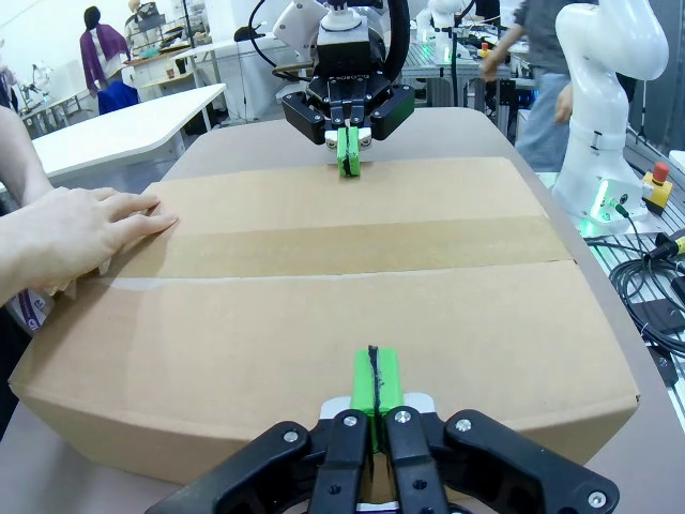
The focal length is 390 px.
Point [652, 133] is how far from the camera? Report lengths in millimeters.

Around 2607 mm.

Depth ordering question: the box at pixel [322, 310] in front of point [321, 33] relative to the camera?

yes

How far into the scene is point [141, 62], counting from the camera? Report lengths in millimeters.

Close to 3408 mm.

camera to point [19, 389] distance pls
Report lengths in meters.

Roughly 0.160 m from the viewpoint.

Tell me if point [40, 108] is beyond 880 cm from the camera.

no

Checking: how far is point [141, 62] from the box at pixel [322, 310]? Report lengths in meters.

That's roughly 4.413 m.

